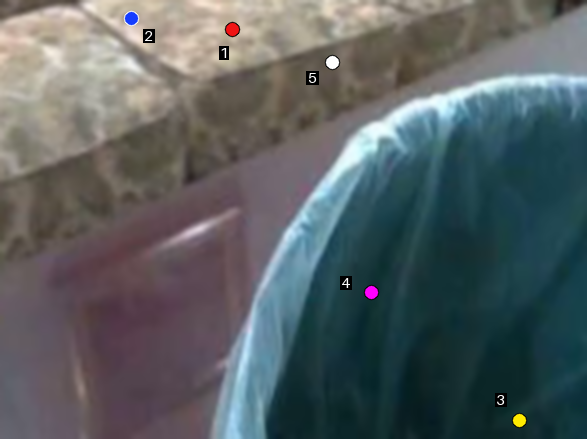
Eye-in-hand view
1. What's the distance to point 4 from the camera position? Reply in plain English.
The camera is 28.8 cm from point 4.
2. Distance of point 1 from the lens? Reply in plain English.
I'd estimate 155.0 cm.
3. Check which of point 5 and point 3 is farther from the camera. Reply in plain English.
Point 5 sits farther back.
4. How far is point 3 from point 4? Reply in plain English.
Estimated: 9.6 cm.
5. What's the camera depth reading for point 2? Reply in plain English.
Estimated at 166.9 cm.
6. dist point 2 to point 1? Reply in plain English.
That's roughly 28.2 cm.
